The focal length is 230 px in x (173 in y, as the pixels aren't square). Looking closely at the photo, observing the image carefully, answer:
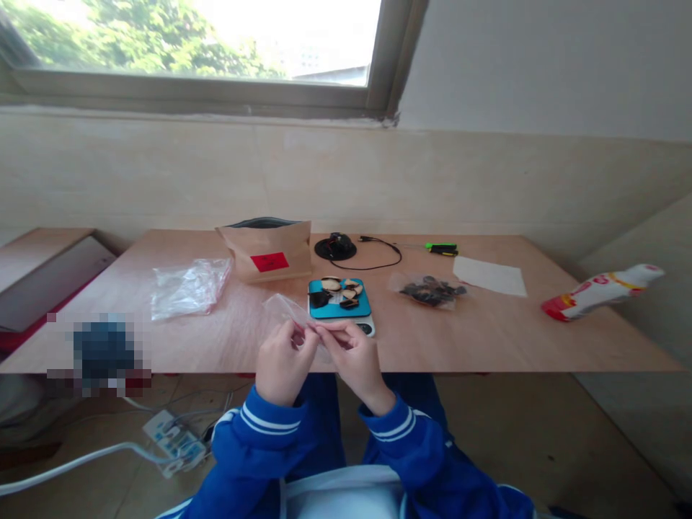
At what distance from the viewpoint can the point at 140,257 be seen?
0.598 metres

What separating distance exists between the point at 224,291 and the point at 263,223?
0.254 meters

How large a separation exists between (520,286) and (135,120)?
1.013 meters

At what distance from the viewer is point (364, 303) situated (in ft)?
1.619

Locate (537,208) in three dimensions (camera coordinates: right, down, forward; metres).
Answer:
(0.561, -0.201, 0.723)

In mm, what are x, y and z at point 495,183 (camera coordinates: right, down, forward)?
(395, -269, 644)

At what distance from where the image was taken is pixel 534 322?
53.5 centimetres

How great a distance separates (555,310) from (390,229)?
0.474m

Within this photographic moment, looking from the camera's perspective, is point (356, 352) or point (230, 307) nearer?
point (356, 352)

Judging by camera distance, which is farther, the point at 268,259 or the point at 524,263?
the point at 524,263

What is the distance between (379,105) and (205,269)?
616 millimetres

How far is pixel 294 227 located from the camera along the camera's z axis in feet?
1.406

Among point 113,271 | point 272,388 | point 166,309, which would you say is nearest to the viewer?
point 272,388

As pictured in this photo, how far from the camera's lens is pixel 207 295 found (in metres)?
0.492

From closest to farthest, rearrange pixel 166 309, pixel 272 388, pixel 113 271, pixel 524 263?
pixel 272 388
pixel 166 309
pixel 113 271
pixel 524 263

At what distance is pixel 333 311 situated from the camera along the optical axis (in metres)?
0.474

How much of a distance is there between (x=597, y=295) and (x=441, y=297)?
0.867ft

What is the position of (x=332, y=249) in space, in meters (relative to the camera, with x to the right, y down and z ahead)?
(-0.042, -0.037, 0.664)

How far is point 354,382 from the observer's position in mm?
273

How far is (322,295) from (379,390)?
0.253 meters

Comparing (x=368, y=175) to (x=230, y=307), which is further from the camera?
(x=368, y=175)

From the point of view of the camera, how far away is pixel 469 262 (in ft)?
2.201

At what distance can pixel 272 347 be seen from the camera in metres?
0.272
